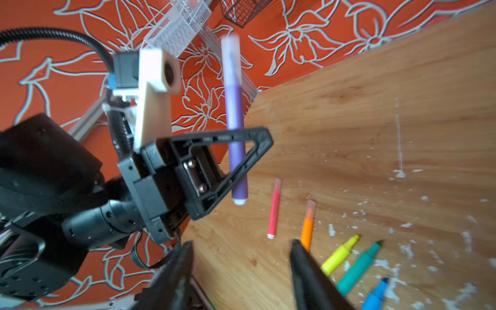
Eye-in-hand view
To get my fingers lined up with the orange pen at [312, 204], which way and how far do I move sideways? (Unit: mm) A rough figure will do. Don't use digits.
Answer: Right by one hundred thirty-eight millimetres.
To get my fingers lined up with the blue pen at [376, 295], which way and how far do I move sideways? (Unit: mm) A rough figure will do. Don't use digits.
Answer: Right by one hundred seventy millimetres.
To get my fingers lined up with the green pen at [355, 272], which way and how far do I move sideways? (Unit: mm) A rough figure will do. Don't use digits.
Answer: Right by one hundred sixty millimetres.
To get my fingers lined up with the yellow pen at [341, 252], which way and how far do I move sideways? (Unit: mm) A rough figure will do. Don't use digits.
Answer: Right by one hundred fifty-four millimetres.
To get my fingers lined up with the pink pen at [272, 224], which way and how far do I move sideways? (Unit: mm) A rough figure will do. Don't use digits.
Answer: Right by sixty-four millimetres.
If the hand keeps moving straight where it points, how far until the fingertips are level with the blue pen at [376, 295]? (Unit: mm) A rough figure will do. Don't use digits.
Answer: Sixty-one millimetres.
